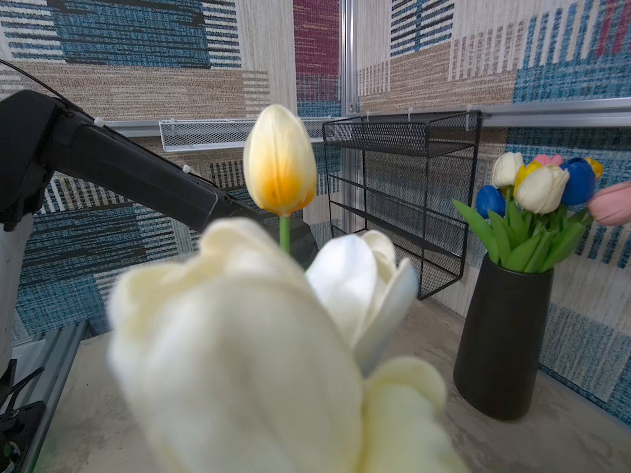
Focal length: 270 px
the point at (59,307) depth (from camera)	595 mm
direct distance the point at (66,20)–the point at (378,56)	628 mm
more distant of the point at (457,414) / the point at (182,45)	the point at (182,45)
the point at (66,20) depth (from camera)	469 mm
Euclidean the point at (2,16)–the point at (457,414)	933 mm
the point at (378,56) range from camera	647 mm
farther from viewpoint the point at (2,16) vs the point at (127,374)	the point at (2,16)
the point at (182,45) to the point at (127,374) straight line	697 mm
